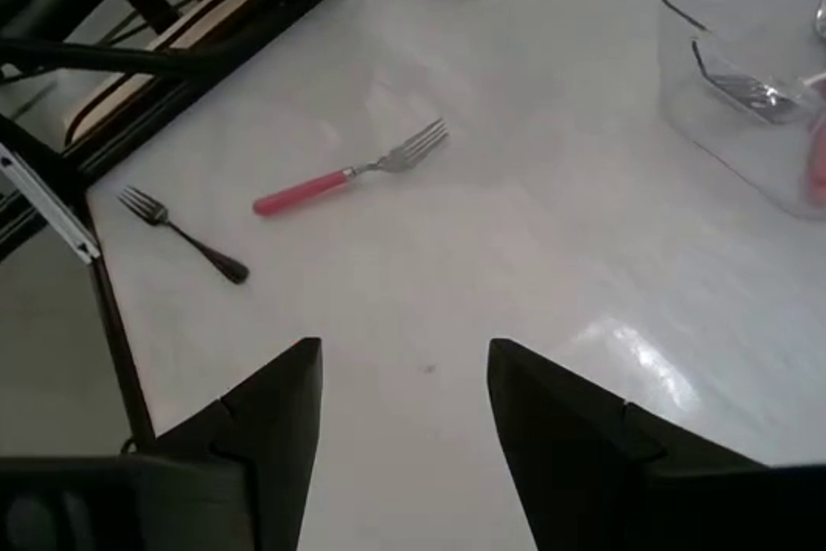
> Which gripper side, left or right, should face away from the pink handle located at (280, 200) for a sideways push, as the camera sees it?
right
> If the pink handle were shoved to the right across the picture, would it head toward the edge or the middle?
the middle
